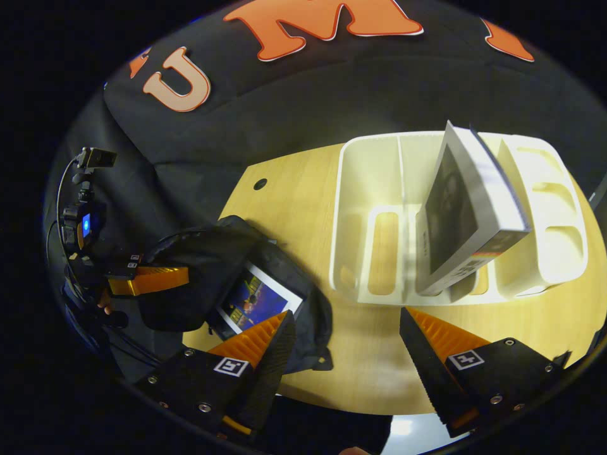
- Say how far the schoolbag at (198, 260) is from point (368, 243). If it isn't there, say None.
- It comes to 29.0 cm.
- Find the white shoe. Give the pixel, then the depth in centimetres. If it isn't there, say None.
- None
